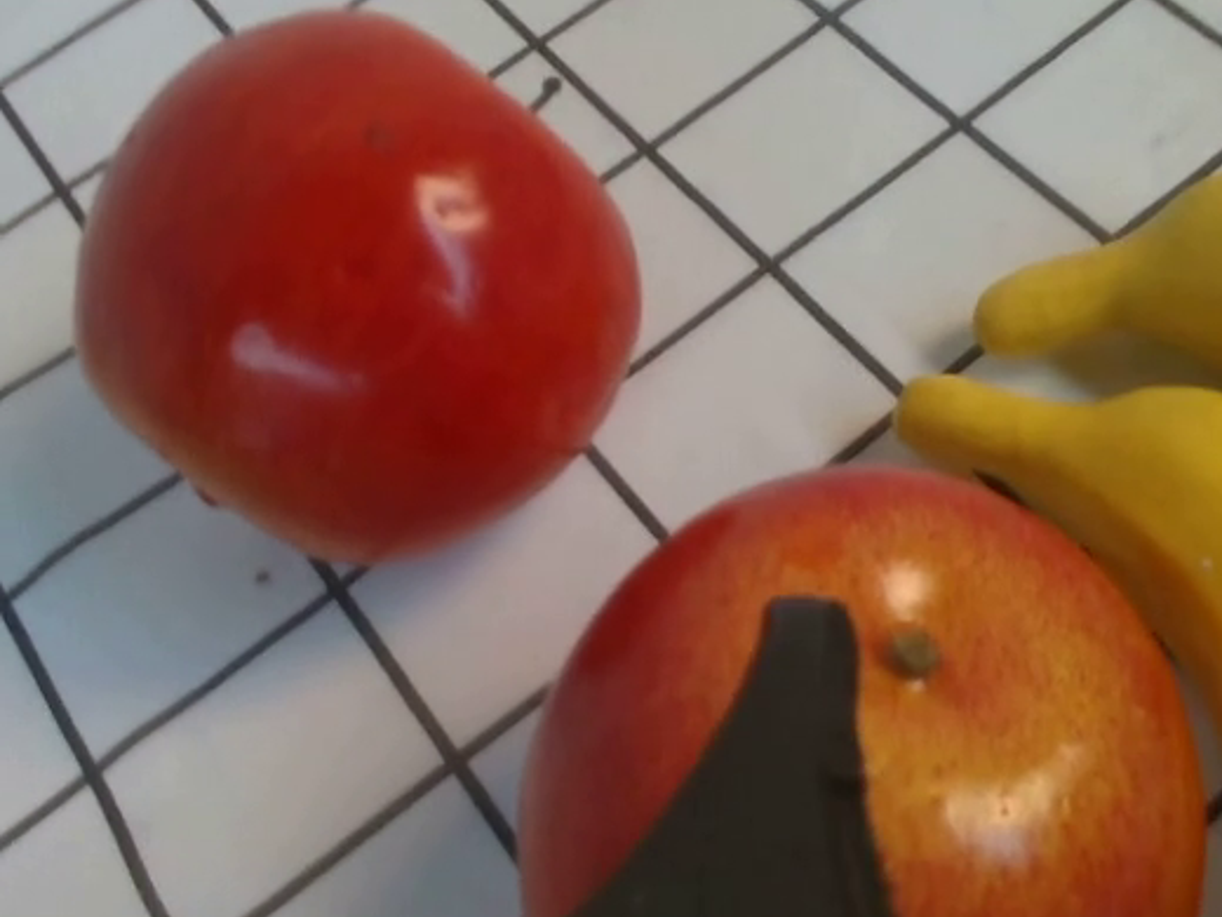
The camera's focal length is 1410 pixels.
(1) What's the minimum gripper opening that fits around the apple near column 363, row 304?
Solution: About 7.8 centimeters.
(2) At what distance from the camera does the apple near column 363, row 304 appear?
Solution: About 18.8 centimeters.
